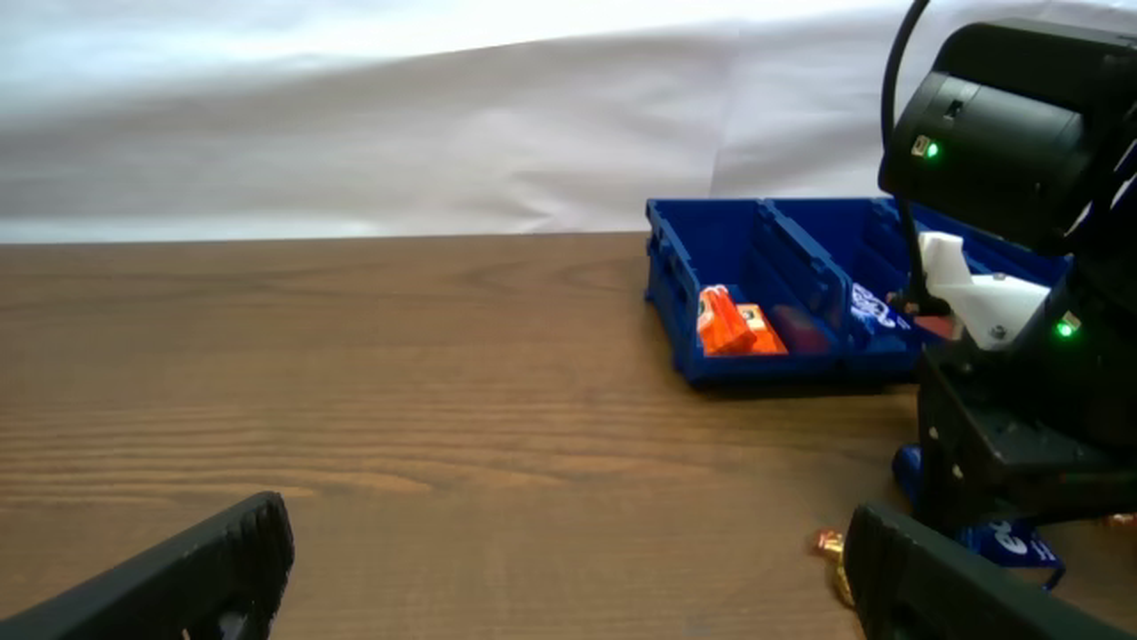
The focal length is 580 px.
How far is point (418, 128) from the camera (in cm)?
53.8
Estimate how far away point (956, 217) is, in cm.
20.7
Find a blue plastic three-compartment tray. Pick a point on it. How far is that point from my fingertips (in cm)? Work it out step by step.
Where the fingertips would meet: at (557, 534), depth: about 9.6 cm
Blue plastic three-compartment tray: at (791, 251), depth: about 40.9 cm
Forward = object depth - fingertip depth = 40.9 - 9.6 = 31.3 cm
Right of the fingertips: about 16.7 cm
Down from the fingertips: about -8.6 cm
Straight-line distance = sqrt(forward^2 + right^2 + down^2) = sqrt(31.3^2 + 16.7^2 + (-8.6)^2) = 36.5 cm
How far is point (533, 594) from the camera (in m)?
0.27
